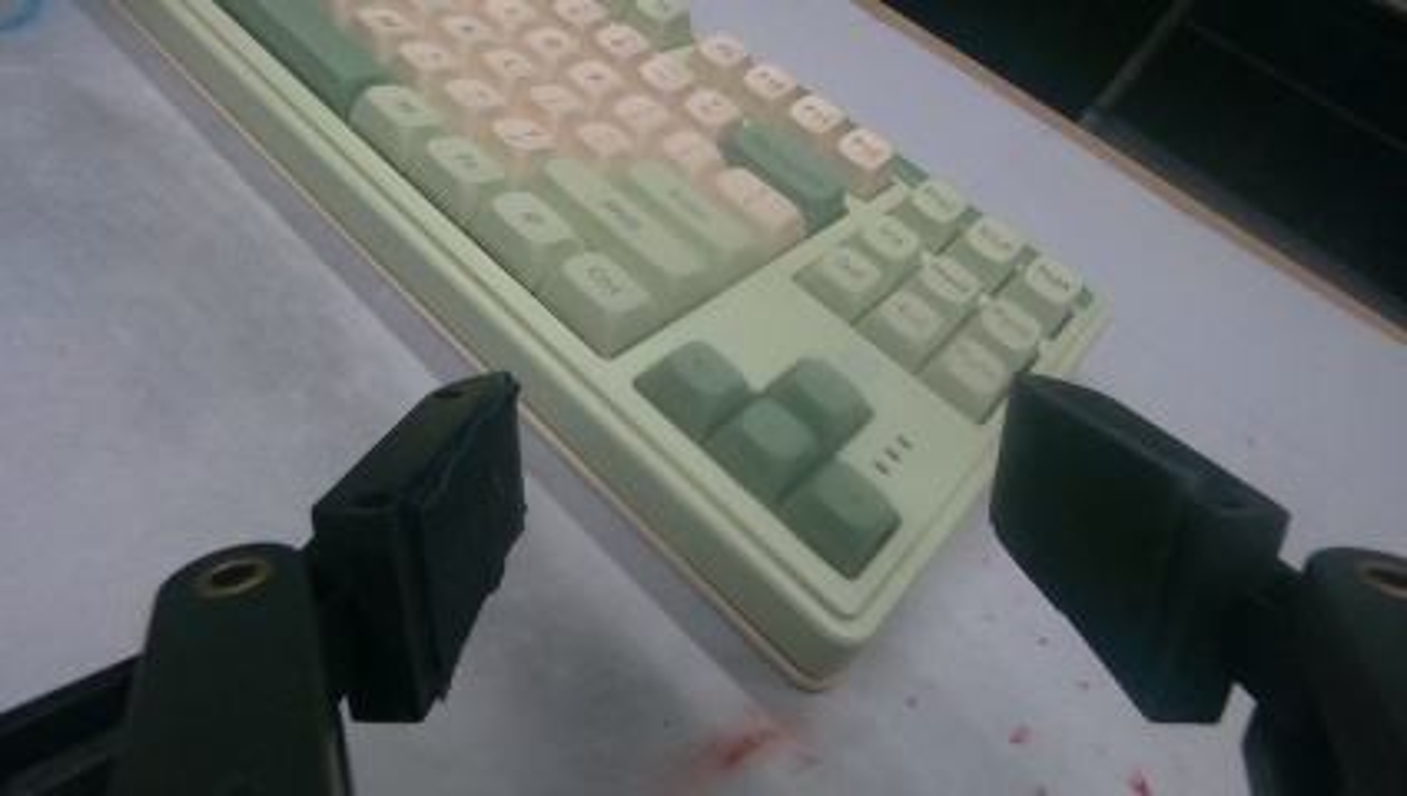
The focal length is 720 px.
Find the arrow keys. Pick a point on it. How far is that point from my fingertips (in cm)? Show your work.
Where the fingertips would meet: at (759, 439), depth ≈ 11.2 cm
Arrow keys: at (771, 439), depth ≈ 13.9 cm
Ahead = object depth − fingertip depth = 13.9 − 11.2 = 2.7 cm
Right of the fingertips ≈ 0.5 cm
Down from the fingertips ≈ 0.2 cm
Total distance = √(ahead² + right² + down²) = √(2.7² + 0.5² + 0.2²) = 2.8 cm
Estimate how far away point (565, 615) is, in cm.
13.5
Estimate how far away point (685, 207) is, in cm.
17.9
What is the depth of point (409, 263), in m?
0.161
